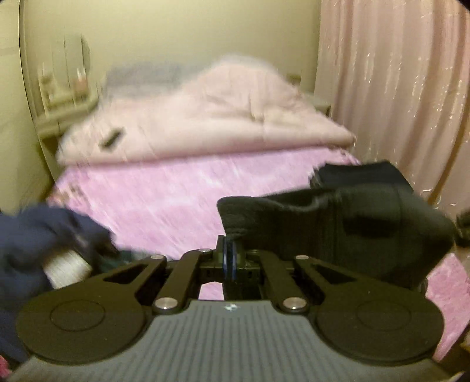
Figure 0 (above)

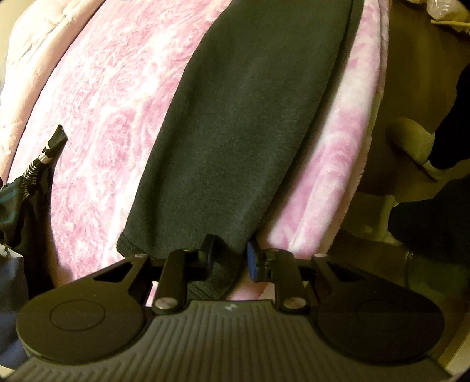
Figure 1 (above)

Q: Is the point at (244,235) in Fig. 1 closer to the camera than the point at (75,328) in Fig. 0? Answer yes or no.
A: No.
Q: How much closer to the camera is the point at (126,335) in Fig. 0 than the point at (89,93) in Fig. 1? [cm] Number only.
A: 31.0
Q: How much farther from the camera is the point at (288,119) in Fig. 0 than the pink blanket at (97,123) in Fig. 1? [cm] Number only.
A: 76.2
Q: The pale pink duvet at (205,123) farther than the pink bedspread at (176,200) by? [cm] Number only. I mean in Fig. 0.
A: 23.0
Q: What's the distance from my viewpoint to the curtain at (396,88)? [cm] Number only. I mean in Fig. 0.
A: 102.3
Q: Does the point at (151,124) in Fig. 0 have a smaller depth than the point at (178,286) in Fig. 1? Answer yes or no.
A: No.
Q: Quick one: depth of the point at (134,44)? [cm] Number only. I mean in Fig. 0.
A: 135.9
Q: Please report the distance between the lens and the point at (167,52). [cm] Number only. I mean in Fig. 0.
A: 148.2
